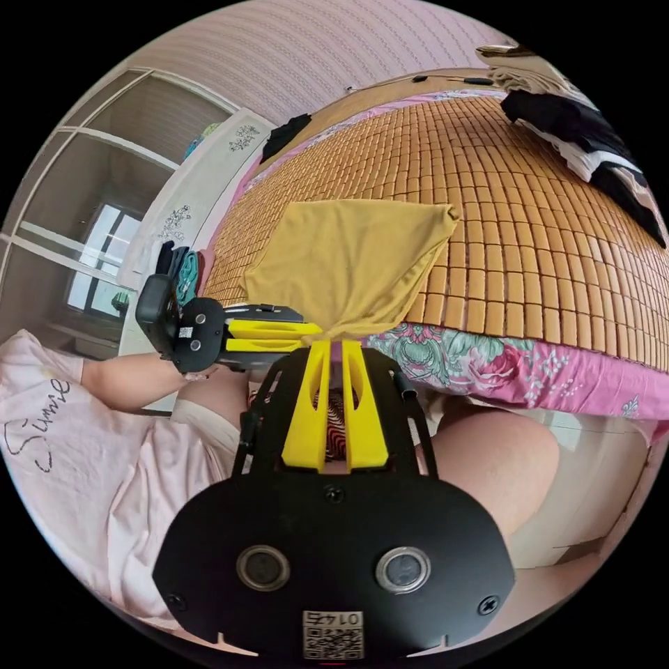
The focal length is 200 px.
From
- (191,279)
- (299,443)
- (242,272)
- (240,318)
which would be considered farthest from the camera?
(191,279)

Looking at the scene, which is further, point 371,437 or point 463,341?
point 463,341

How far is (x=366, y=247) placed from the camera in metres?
0.276

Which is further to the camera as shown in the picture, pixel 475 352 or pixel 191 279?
pixel 191 279

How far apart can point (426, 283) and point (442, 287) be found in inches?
0.82

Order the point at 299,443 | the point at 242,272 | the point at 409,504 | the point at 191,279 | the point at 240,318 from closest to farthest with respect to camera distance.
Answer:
1. the point at 409,504
2. the point at 299,443
3. the point at 240,318
4. the point at 242,272
5. the point at 191,279

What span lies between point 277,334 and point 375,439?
0.135m

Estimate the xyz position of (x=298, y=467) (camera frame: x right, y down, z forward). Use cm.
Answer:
(-1.3, 4.1, 5.6)

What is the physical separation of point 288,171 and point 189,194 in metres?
0.877

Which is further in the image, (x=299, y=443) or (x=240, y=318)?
(x=240, y=318)

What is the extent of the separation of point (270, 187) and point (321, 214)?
0.560 metres

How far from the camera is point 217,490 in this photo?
4.1 centimetres

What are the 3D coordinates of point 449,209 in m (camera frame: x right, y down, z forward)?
(0.157, -0.183, 0.206)

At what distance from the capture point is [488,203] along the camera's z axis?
0.575ft

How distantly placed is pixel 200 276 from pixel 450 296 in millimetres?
942

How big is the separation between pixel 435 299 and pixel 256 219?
70.2cm

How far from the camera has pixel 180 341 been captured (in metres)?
0.151

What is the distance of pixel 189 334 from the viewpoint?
154mm

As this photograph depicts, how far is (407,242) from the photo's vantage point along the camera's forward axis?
239mm

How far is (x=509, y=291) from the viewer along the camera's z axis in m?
0.156

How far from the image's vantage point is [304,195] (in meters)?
0.454

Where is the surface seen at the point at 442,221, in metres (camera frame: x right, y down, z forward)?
(0.143, -0.161, 0.210)

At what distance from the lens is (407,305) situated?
0.222 m
